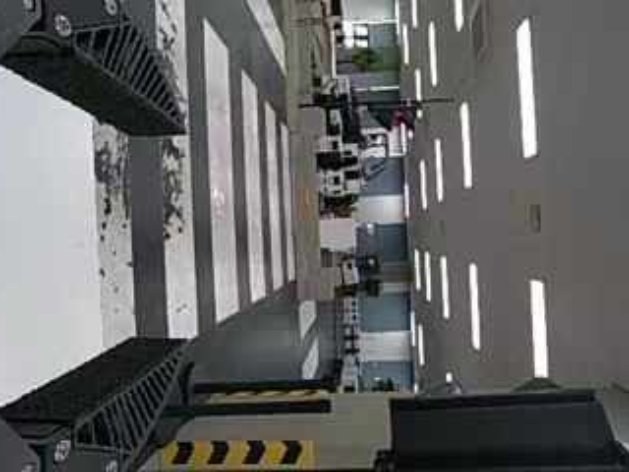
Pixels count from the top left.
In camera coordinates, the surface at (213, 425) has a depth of 2.49 m.
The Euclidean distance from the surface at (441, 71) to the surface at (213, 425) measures 7.17 m.
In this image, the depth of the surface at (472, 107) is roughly 5.84 m.
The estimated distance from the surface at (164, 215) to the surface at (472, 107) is 4.88 m.
